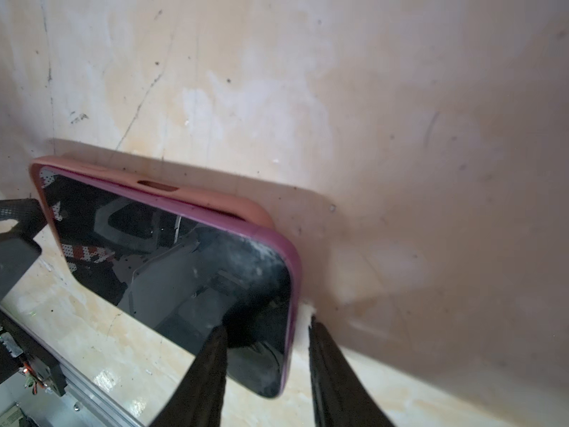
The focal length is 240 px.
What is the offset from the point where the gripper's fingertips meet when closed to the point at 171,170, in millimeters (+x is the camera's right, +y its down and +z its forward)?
(-41, -66, 3)

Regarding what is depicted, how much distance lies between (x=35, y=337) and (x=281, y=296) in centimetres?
42.0

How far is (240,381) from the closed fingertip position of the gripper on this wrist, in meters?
0.031

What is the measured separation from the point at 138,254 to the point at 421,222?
0.112 meters

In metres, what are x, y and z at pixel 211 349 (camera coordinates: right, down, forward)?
(-0.024, 0.042, 0.077)

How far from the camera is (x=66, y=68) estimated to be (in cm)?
10.0

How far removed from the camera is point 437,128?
61 mm

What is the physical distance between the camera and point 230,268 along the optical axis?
0.279ft

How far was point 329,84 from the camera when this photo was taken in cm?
6.5

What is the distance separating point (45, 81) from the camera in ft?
0.358

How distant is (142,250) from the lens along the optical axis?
103 millimetres

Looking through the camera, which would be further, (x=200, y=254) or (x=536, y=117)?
(x=200, y=254)

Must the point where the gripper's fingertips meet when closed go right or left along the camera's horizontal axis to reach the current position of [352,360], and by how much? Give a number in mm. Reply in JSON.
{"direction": "right", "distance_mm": 35}

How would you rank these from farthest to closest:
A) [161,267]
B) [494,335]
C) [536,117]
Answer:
1. [161,267]
2. [494,335]
3. [536,117]

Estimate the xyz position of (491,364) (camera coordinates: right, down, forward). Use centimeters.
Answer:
(6.3, 4.3, 7.8)

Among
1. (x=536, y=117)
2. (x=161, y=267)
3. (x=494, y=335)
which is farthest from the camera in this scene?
(x=161, y=267)

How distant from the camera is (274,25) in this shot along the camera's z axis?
65mm

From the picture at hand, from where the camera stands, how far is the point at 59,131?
11.9 centimetres

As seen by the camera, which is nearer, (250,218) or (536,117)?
(536,117)

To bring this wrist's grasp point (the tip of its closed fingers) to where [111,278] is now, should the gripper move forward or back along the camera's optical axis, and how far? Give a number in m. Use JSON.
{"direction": "forward", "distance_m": 0.030}

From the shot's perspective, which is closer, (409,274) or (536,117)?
(536,117)

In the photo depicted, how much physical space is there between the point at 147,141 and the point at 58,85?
59 mm

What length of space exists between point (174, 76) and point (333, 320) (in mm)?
103

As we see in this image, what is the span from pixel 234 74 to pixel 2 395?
3.407 feet

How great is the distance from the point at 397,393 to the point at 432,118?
3.70 inches

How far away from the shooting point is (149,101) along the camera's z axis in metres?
0.090

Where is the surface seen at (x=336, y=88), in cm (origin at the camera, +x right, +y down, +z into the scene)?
(1.4, -3.2, 6.5)
